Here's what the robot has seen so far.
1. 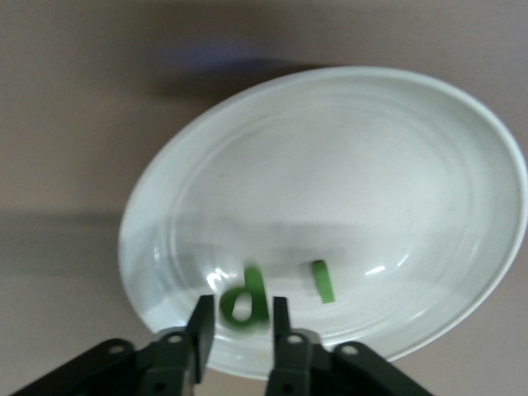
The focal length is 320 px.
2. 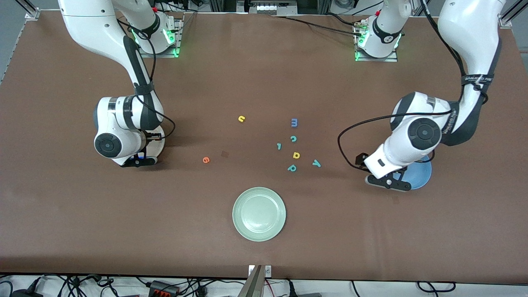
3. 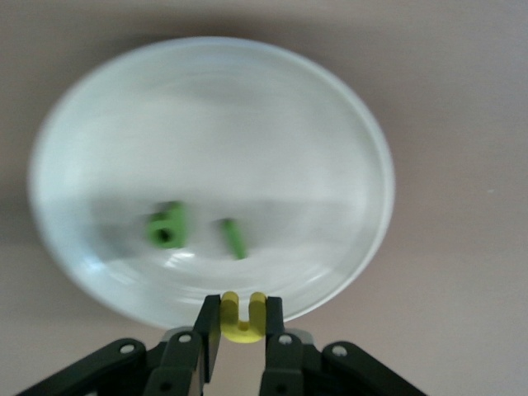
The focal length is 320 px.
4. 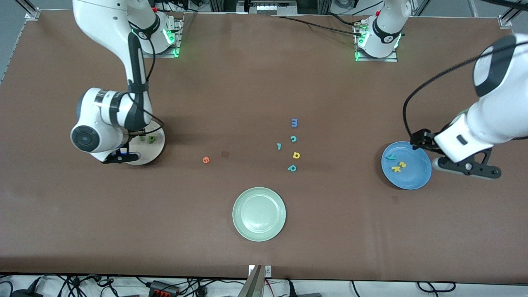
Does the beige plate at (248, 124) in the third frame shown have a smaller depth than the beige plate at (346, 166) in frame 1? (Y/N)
N.

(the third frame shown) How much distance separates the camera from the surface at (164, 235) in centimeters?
20.8 cm.

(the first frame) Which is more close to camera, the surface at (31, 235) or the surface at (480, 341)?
The surface at (31, 235).

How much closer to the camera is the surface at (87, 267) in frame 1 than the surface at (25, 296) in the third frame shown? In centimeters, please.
5.5 cm.

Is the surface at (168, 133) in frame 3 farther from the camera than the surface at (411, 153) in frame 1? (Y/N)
Y.

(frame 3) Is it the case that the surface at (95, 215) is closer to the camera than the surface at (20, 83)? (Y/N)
N.

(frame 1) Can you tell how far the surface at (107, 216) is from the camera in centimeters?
16.3 cm.

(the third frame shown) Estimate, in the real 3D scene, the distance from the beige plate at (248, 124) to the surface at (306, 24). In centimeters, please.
5.8 cm.

